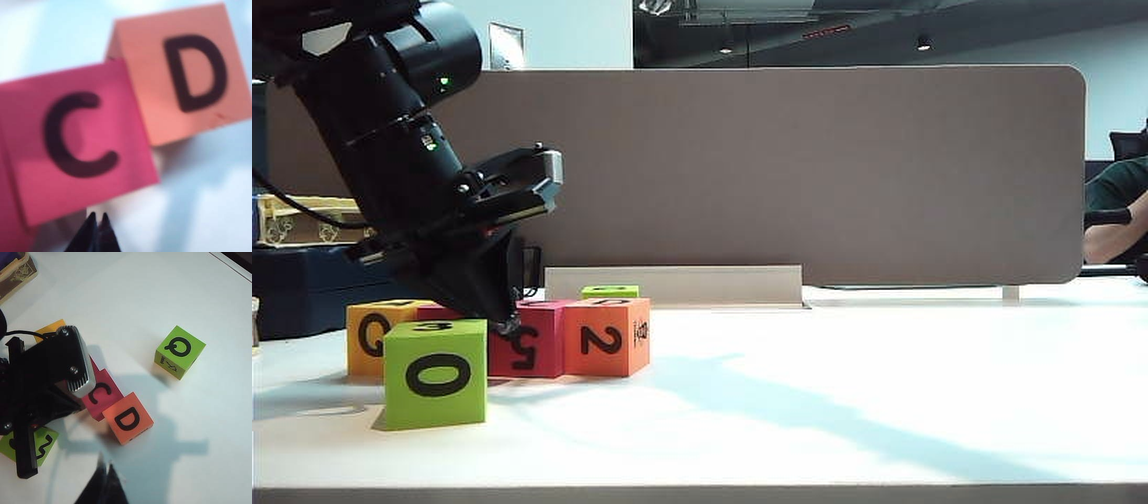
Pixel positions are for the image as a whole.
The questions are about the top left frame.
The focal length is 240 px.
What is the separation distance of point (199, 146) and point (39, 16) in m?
0.124

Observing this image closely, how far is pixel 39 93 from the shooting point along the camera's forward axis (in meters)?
0.085

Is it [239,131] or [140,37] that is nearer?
[140,37]

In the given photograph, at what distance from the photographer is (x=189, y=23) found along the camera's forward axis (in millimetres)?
100

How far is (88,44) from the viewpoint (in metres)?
0.142

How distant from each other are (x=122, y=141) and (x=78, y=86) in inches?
1.04

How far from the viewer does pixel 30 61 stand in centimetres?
13.4

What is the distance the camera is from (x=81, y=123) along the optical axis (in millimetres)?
88

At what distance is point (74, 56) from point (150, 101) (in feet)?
0.223

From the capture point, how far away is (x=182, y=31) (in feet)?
0.325

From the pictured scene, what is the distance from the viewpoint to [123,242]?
0.137 m

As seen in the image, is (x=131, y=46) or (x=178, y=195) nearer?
(x=131, y=46)

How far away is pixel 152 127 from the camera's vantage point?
9.4 cm

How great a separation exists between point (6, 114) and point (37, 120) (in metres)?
0.010

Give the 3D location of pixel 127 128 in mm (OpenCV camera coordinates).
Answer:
(1, 1, 92)

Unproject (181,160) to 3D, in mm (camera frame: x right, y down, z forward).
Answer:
(35, 21, 149)
